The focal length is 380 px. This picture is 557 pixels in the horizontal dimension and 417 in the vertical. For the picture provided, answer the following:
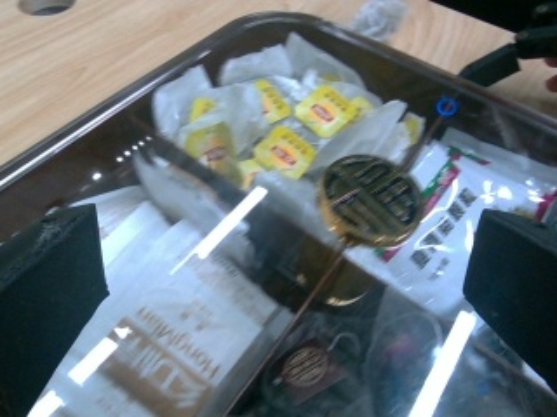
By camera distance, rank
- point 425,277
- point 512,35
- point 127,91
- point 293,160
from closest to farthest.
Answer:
point 425,277, point 127,91, point 293,160, point 512,35

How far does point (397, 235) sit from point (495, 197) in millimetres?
108

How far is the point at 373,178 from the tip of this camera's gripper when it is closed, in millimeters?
35

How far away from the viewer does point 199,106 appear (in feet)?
0.64

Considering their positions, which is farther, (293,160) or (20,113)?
(20,113)

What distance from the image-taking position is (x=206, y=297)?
151 mm

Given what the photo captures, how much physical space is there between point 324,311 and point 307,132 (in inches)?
4.33

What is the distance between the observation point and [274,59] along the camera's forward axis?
0.23m

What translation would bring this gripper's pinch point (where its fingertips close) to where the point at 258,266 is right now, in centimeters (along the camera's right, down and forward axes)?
(-0.9, 1.8, 4.9)

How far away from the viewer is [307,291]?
0.502 feet

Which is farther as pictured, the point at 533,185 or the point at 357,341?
the point at 533,185

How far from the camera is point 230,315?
0.15 m

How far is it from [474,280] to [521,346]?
0.59 inches

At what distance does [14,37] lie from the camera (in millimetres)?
290

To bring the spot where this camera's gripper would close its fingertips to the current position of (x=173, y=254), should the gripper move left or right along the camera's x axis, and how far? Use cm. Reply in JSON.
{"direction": "left", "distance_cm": 4.5}

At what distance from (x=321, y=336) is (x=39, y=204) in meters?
0.14

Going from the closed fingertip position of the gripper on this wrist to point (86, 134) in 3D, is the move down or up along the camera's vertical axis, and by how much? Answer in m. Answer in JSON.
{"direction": "up", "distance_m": 0.041}

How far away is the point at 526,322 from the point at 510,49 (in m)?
0.27

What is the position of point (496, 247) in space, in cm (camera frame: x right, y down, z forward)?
(4.5, 0.8, 8.1)

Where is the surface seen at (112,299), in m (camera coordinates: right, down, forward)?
(-0.064, 0.035, 0.141)

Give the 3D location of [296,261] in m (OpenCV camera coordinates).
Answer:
(0.007, 0.022, 0.154)

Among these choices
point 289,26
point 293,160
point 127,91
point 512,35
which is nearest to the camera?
point 127,91

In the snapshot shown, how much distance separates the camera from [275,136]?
20.7 centimetres

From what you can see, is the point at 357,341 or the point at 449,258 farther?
the point at 449,258

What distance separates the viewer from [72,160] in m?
0.17

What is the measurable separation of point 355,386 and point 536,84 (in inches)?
12.15

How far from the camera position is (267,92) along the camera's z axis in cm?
22.2
